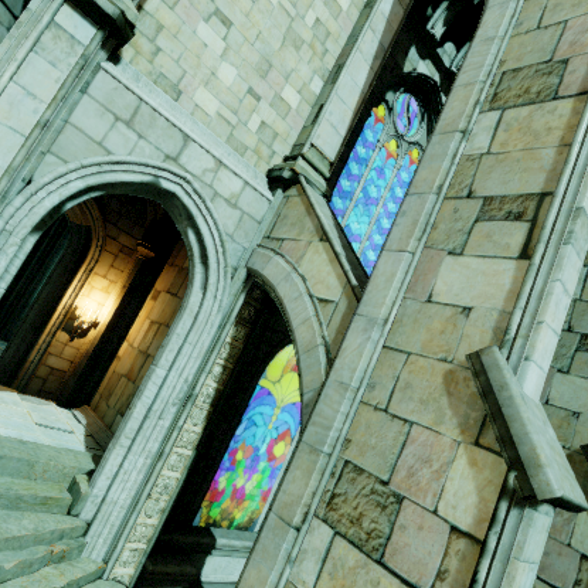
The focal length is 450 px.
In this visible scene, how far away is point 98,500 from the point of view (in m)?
7.47

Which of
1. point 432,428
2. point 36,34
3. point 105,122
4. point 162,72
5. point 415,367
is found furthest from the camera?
point 162,72

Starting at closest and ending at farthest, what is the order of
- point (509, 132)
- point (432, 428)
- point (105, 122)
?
point (432, 428) < point (509, 132) < point (105, 122)

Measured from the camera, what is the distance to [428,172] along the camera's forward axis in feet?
19.2

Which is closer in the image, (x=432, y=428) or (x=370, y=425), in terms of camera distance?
(x=432, y=428)

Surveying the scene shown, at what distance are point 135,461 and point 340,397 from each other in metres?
4.12

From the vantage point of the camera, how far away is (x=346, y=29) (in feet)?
31.1

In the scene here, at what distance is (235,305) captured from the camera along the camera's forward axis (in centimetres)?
803

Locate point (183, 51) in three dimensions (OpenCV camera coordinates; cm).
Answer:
(-174, -389, 757)

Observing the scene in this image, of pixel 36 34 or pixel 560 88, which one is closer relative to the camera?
pixel 560 88

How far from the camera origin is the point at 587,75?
4854mm

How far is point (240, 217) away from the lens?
8.11 meters

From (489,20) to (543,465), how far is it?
6.18 metres

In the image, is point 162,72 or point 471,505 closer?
point 471,505

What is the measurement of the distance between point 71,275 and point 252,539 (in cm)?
782

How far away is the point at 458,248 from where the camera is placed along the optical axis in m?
5.07

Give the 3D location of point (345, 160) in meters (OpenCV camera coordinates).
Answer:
(1.13, -2.86, 9.73)

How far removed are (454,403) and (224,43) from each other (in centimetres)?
704

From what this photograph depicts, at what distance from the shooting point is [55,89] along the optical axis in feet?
20.0

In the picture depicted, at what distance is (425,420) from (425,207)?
8.77ft

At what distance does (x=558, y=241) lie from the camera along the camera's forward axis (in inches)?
170

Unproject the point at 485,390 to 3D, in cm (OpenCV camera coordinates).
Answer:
(180, 90, 407)

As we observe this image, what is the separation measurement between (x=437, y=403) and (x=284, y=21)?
762 centimetres
